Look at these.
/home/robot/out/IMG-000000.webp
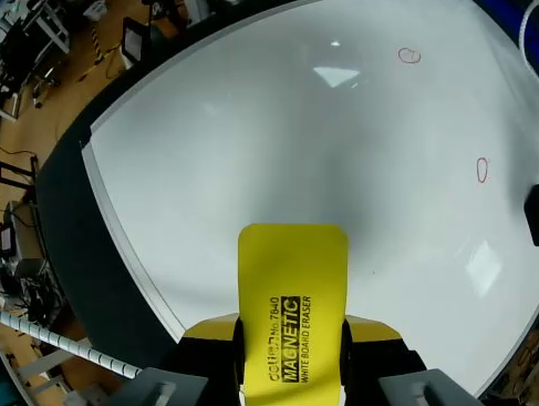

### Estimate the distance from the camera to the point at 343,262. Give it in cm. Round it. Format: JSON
{"result_cm": 9}

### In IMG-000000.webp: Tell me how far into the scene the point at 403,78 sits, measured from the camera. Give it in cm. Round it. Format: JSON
{"result_cm": 20}

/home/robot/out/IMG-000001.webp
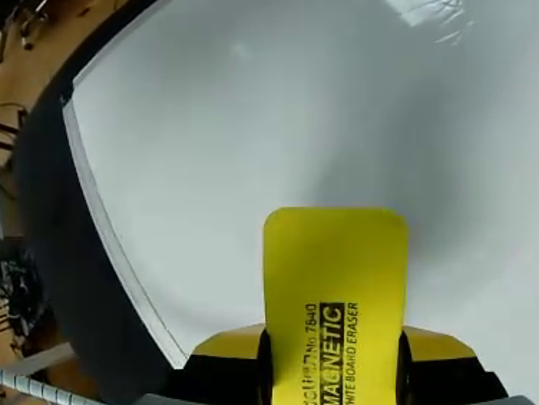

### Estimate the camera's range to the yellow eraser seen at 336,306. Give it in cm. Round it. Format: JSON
{"result_cm": 9}

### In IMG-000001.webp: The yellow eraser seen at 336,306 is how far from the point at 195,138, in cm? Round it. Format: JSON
{"result_cm": 16}

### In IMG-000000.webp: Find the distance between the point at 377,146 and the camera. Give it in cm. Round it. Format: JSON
{"result_cm": 19}

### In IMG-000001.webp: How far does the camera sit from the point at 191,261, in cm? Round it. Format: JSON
{"result_cm": 20}

